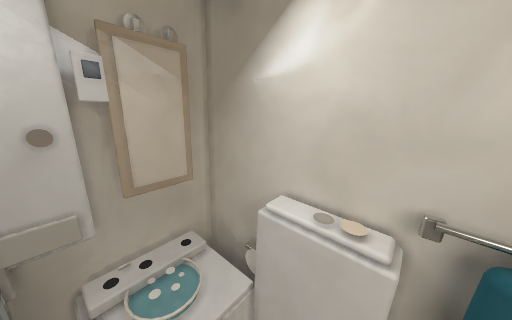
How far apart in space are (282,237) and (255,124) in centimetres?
63.8

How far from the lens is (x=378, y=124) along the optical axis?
0.732 metres

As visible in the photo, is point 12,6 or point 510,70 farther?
point 12,6

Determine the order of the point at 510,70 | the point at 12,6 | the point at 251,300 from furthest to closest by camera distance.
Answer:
1. the point at 251,300
2. the point at 12,6
3. the point at 510,70

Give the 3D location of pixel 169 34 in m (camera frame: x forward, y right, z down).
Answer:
(1.040, -0.475, -0.689)

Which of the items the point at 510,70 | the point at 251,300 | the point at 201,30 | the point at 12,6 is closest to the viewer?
the point at 510,70

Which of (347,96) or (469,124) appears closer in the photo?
(469,124)

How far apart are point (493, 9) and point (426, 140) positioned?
1.221ft

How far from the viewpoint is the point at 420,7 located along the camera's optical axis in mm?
602

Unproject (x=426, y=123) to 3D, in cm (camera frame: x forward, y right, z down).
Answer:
(64.2, 57.8, -12.4)

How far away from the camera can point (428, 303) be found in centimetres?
73.2

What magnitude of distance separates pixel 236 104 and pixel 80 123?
2.595 feet

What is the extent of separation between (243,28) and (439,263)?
1.386 meters

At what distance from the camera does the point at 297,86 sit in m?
0.918

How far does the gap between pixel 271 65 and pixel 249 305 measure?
1370 millimetres

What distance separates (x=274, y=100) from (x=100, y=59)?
2.673ft

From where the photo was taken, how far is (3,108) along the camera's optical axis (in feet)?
2.175

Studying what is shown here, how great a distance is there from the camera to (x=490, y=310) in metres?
0.508

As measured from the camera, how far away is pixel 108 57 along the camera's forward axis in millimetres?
852

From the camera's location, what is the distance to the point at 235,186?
1.359m

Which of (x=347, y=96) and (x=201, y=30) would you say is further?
(x=201, y=30)

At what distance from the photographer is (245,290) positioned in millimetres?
1076

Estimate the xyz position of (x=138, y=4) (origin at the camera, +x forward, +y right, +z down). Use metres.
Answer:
(0.968, -0.600, -0.794)
